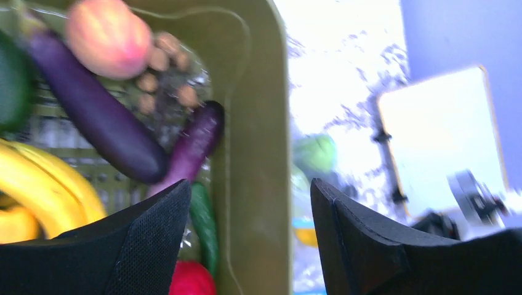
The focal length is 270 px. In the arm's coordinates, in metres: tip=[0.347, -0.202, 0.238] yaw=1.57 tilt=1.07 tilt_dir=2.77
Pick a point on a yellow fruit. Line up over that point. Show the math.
Yellow fruit: at (28, 184)
Where the gripper would land: (156, 178)
Gap right in the image ≈ -0.111 m
Gap up in the image ≈ -0.002 m
Image right, in the arm's axes = (cos(yaw), sin(yaw)) = (cos(1.57), sin(1.57)) = (0.001, 1.000)
Image up, in the arm's axes = (-sin(yaw), cos(yaw)) = (-1.000, 0.001)
Move = gap right · image right + gap up · image up = -0.111 · (0.001, 1.000) + (-0.002) · (-1.000, 0.001) = (0.002, -0.111) m
Target = tip + move = (0.347, -0.202) + (0.002, -0.111) = (0.349, -0.313) m
Distance to move = √(0.002² + (-0.111)²) = 0.111 m
Lined up already (within 0.02 m)? 0.111 ≥ 0.02, so no
